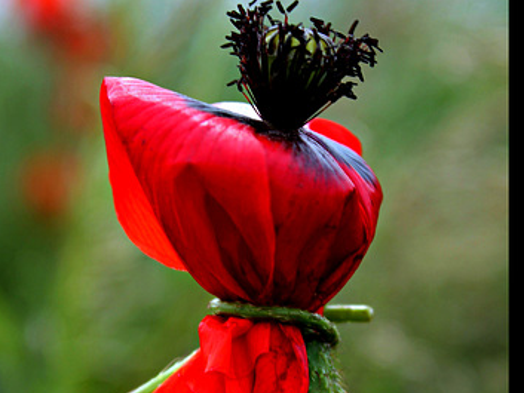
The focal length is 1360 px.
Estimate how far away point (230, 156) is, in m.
0.100
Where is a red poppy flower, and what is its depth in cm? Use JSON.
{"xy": [244, 249], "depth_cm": 10.4}
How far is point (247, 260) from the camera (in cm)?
10.4
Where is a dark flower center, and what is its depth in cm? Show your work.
Position in the image: (294, 63)
Endpoints: (221, 46), (362, 79)
Size in pixels = sqrt((362 - 221)^2 + (79 - 46)^2) = 145 px
Actual size: about 1.1 cm
Depth = focal length * actual size / size in pixels = 1360 * 1.1 / 145 = 10.3 cm
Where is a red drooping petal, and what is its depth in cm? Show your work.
Position in the image: (238, 197)
Endpoints: (104, 129), (359, 257)
Size in pixels = sqrt((359 - 104)^2 + (257 - 129)^2) = 285 px
Actual size: about 2.2 cm
Depth = focal length * actual size / size in pixels = 1360 * 2.2 / 285 = 10.5 cm
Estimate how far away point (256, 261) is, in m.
0.104
